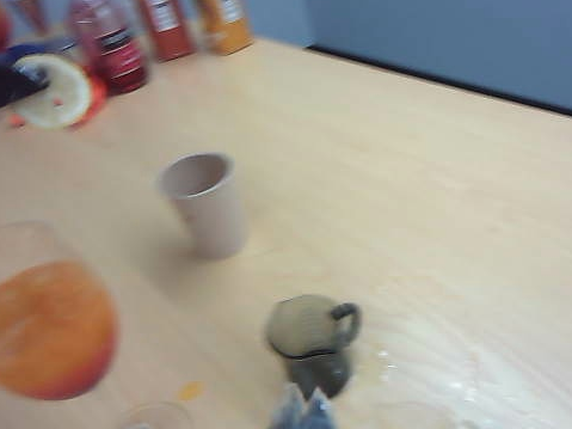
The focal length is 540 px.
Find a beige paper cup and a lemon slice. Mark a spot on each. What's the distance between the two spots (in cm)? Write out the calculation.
Beige paper cup: pixel (197, 182), depth ≈ 56.1 cm
Lemon slice: pixel (56, 106), depth ≈ 34.5 cm
Offset in the image plane ≈ 4.9 cm
Depth offset = 56.1 - 34.5 = 21.6 cm
Total distance = √(offset in the image plane² + depth offset²) = √(4.9² + 21.6²) = 22.1 cm
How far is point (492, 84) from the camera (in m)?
2.150
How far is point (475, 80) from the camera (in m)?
2.197
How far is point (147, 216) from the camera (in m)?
0.645
